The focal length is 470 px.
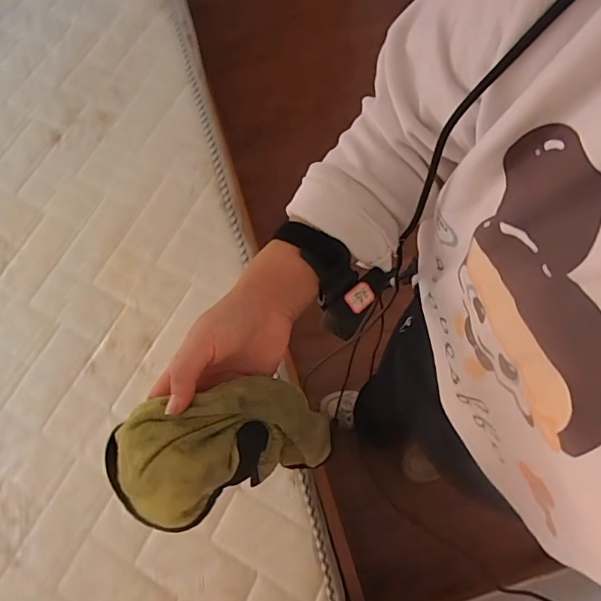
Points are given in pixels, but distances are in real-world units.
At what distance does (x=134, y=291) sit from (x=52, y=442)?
347mm

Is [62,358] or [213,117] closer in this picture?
[62,358]

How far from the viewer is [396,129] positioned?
376 mm

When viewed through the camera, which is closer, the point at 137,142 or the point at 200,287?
the point at 200,287

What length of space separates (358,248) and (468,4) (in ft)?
0.619

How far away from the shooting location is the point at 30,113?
3.938 feet

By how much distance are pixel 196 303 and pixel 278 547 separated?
51.4 centimetres

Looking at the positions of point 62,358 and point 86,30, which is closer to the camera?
point 62,358

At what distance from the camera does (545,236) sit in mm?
246

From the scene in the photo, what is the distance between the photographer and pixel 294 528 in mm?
868

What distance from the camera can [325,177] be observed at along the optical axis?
398mm

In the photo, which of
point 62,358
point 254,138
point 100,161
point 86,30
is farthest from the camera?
point 254,138

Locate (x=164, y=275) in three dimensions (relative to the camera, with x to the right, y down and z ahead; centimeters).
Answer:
(-30.9, -5.6, 107.0)

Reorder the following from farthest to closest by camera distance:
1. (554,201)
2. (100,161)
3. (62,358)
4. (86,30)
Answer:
(86,30)
(100,161)
(62,358)
(554,201)

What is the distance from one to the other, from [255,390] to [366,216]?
0.545ft

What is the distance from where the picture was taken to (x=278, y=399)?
36.7 centimetres

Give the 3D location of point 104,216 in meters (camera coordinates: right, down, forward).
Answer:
(-0.464, -0.198, 1.118)

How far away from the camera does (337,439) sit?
4.704 feet

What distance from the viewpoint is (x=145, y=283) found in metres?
1.063

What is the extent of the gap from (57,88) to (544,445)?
1.370 meters

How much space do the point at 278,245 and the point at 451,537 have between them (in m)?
1.231

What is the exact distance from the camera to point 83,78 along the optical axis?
1.223m

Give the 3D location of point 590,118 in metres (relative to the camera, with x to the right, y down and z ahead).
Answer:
(0.131, -0.082, 0.213)
